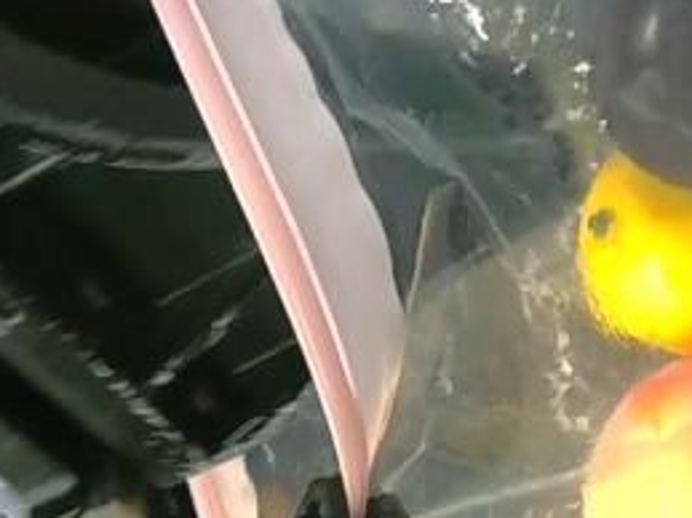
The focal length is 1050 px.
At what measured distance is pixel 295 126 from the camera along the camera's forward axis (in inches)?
5.27

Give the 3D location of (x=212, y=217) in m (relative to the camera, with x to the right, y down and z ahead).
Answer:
(-0.021, -0.006, 0.167)

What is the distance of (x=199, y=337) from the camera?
0.576 ft

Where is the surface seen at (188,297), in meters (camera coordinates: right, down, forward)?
(-0.026, 0.007, 0.172)

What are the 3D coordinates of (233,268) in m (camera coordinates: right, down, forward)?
(-0.018, 0.002, 0.173)

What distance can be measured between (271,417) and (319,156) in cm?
6.6

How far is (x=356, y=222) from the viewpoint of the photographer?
0.14m

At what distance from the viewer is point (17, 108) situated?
0.441ft

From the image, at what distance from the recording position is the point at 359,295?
0.436 feet

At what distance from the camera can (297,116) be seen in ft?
0.44

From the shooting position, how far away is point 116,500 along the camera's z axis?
17.0 centimetres

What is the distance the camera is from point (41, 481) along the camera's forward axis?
0.17 m

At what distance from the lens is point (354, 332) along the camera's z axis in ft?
0.42
